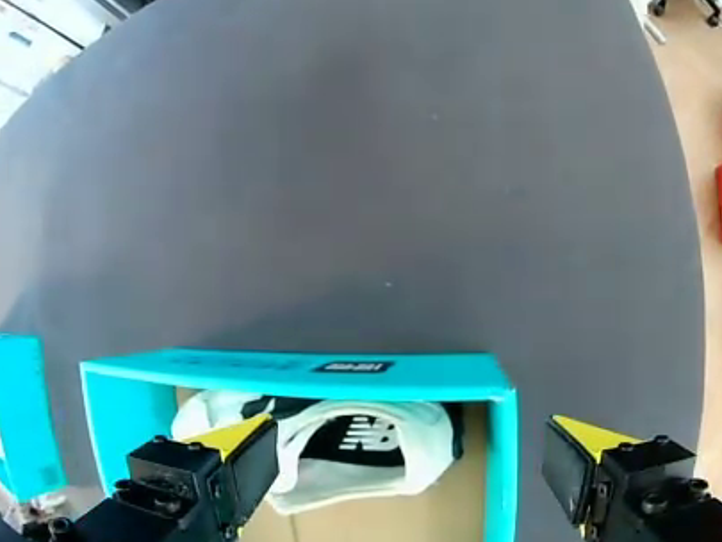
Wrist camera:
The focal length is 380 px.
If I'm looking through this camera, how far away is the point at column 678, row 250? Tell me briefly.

I'd say 27.5 cm.

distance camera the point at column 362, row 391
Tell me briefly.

Somewhere near 20.8 cm.

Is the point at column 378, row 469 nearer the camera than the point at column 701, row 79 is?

Yes.

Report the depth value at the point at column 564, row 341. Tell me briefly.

Roughly 30.2 cm.

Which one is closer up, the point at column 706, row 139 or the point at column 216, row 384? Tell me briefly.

The point at column 216, row 384 is nearer.

